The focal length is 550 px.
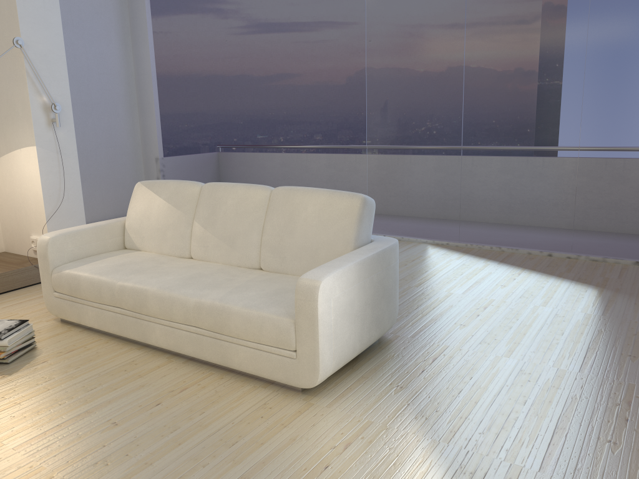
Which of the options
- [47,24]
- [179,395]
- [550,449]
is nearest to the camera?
[550,449]

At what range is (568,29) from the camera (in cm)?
446

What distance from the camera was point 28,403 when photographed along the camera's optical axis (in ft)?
8.34

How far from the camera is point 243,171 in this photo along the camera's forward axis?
8.05 metres

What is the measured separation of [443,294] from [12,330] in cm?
271

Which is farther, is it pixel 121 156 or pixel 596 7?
pixel 121 156

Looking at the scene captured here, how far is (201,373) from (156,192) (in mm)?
1501

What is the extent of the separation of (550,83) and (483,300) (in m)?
2.08

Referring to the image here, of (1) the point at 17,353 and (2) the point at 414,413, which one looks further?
(1) the point at 17,353

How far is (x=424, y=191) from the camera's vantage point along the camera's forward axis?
541 centimetres

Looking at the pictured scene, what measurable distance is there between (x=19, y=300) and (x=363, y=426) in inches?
117

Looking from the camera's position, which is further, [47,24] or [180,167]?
[180,167]

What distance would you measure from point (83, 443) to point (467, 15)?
4.45m

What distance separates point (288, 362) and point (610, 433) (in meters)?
1.36

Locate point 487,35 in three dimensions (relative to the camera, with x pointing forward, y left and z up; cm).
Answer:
(480, -146, 177)

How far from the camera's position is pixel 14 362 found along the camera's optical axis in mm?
2988

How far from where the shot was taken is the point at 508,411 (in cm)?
237

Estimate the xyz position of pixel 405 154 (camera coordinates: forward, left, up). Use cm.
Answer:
(544, -84, 83)

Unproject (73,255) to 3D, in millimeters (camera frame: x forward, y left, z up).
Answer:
(3630, 1611, -104)

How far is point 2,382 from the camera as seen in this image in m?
2.77

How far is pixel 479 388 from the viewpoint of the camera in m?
2.57

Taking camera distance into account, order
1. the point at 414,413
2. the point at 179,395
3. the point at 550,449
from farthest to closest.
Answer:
1. the point at 179,395
2. the point at 414,413
3. the point at 550,449

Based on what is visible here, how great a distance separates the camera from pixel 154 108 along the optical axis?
7176 mm
